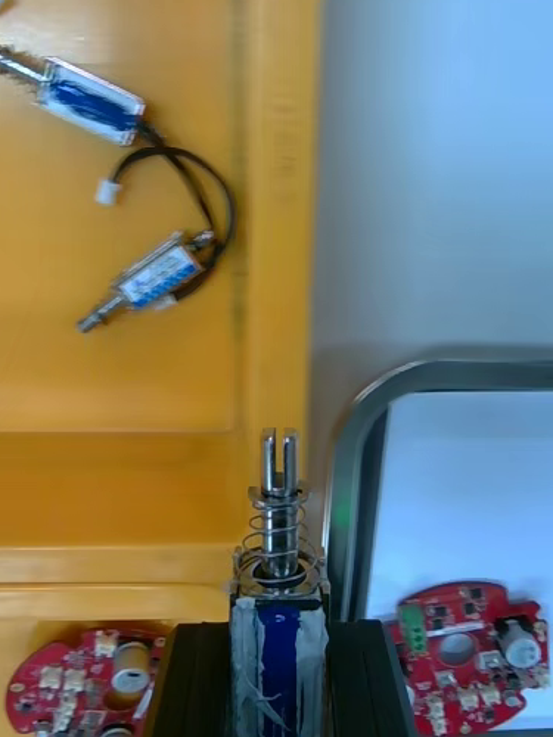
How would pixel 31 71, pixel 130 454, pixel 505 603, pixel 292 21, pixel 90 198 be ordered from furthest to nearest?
pixel 505 603
pixel 130 454
pixel 90 198
pixel 31 71
pixel 292 21

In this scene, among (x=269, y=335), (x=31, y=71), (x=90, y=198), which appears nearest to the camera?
(x=269, y=335)

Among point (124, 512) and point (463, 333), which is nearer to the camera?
point (124, 512)

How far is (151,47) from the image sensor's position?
187mm

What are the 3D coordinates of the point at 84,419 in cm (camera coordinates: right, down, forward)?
(-7.8, 2.1, 23.7)

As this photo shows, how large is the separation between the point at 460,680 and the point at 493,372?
7.00 inches

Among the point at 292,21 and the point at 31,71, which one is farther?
the point at 31,71

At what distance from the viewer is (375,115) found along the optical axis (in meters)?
0.200

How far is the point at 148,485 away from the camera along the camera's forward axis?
21.1 cm

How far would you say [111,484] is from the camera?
0.695 ft

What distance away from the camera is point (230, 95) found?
19.3 centimetres

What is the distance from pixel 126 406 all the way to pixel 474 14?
0.621 feet

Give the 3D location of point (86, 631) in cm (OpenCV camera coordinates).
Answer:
(-8.8, 12.2, 26.8)

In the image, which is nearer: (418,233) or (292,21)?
(292,21)

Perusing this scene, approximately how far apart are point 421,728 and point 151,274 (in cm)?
26.4

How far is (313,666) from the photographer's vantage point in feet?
0.300

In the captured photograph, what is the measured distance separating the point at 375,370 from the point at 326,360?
21 millimetres

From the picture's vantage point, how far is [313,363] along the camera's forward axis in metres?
0.234

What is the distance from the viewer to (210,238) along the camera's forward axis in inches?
7.99

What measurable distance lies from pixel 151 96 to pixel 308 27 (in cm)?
8.1

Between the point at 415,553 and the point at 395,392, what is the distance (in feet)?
0.335

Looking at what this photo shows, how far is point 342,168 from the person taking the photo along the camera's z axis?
8.13 inches

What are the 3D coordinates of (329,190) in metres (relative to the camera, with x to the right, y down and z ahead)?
(0.019, -0.064, 0.209)
